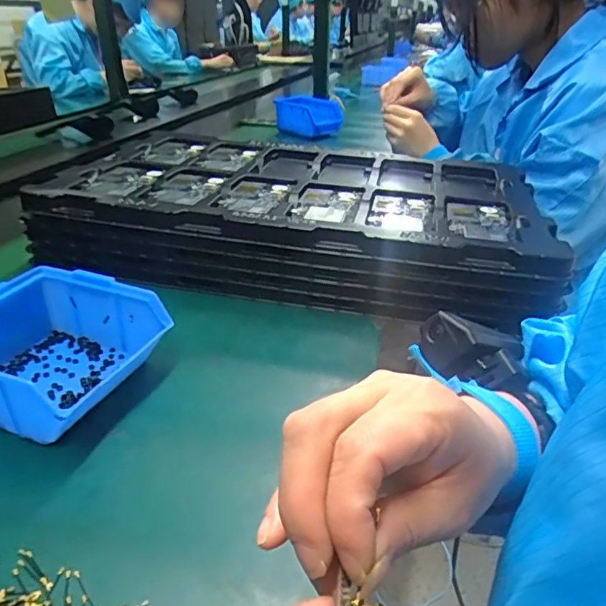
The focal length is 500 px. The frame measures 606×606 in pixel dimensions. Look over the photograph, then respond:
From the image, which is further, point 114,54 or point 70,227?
point 114,54

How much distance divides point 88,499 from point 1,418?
0.278 ft

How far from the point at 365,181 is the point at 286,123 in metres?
0.54

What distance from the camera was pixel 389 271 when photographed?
0.48m

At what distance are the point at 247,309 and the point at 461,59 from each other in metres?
2.25

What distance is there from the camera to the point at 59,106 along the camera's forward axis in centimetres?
164.6

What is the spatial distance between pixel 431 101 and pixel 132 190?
0.60 m

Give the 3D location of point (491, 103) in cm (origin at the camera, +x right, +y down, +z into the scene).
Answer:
(33.6, -35.7, 89.3)

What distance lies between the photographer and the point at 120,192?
1.827 feet

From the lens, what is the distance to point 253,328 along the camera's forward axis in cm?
47.8

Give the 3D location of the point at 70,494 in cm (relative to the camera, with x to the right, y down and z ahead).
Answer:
(-14.5, 11.9, 31.1)

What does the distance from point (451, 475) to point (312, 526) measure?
2.21 inches

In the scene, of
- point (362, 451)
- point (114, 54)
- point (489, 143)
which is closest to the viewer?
point (362, 451)

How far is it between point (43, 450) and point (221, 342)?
0.556 ft

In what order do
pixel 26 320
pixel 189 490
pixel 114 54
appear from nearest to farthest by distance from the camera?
1. pixel 189 490
2. pixel 26 320
3. pixel 114 54

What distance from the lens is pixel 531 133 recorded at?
0.73 metres

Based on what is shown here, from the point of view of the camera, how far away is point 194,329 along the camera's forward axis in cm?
46.4

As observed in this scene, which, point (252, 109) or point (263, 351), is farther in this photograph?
point (252, 109)

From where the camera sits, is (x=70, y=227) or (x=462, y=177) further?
(x=462, y=177)

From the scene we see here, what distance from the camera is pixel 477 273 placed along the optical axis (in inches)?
18.17

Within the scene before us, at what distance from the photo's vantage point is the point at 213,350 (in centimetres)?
44.7

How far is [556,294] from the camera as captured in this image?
18.39 inches

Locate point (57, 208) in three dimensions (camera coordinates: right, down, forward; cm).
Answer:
(-25.7, -9.9, 52.3)
